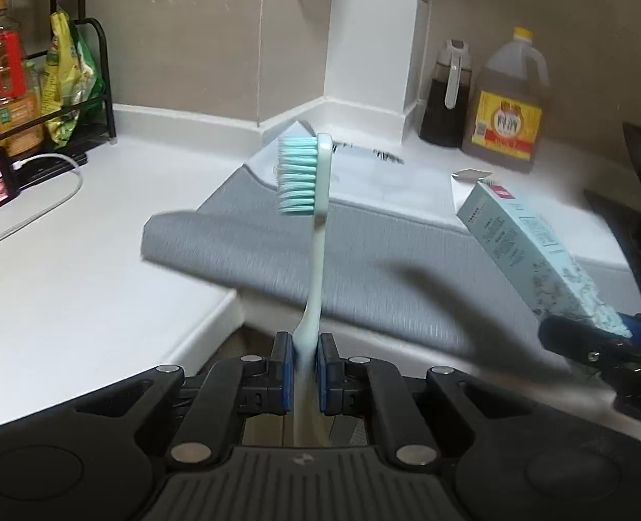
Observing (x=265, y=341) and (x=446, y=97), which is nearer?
(x=265, y=341)

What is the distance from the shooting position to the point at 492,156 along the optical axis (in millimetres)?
628

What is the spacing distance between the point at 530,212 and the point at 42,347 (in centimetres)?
36.2

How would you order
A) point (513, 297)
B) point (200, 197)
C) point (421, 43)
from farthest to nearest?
point (421, 43)
point (200, 197)
point (513, 297)

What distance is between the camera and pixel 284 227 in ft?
1.266

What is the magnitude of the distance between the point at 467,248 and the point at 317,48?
42.0cm

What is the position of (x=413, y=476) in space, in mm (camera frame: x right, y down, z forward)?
(15, 35, 54)

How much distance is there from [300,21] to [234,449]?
1.899 ft

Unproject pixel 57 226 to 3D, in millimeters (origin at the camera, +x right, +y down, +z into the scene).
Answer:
(-304, -37, 367)

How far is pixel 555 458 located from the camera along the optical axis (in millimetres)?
53

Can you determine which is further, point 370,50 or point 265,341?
point 370,50

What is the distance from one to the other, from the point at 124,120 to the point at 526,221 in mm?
627

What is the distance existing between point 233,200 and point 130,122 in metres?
0.322

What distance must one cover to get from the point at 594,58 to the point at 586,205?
0.304m

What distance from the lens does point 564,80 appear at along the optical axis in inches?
22.94

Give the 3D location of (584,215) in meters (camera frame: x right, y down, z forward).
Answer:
(0.378, -0.061, 0.452)

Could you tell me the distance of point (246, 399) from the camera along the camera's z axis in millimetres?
94

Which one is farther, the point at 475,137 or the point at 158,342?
the point at 475,137

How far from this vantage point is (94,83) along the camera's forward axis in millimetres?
477

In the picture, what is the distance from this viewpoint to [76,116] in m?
0.488

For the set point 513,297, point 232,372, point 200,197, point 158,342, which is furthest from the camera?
point 200,197

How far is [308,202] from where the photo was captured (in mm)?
118

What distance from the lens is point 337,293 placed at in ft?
0.936
